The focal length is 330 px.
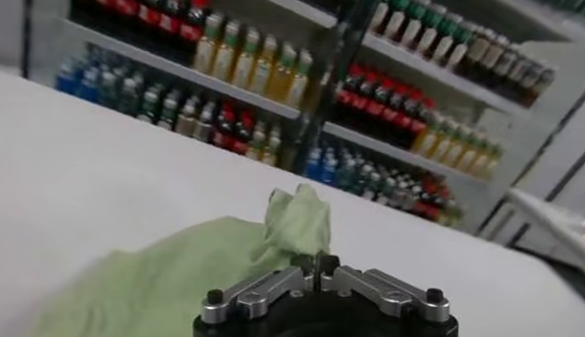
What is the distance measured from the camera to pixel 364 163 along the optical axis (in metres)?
1.59

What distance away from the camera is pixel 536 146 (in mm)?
1423

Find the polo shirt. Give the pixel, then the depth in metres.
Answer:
(153, 287), 0.312 metres

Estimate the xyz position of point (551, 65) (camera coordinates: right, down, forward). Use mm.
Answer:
(1110, -438, 1399)

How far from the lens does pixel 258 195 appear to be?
53.6cm

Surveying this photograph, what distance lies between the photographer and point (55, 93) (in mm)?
540

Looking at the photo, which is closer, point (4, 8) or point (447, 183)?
point (4, 8)

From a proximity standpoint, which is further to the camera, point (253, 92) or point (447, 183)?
point (447, 183)

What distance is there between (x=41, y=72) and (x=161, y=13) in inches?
19.02

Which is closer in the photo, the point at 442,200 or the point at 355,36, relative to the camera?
the point at 355,36

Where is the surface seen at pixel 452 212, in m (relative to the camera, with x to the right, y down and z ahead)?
(0.789, 0.218, 1.602)

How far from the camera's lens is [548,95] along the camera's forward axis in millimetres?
1430

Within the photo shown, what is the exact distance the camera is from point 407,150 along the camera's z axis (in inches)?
57.49

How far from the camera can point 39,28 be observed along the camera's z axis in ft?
3.55

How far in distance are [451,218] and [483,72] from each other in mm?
693

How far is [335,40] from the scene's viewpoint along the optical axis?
117.1 cm

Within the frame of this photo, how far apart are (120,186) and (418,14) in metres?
1.24

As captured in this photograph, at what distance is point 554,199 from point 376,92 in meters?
2.01
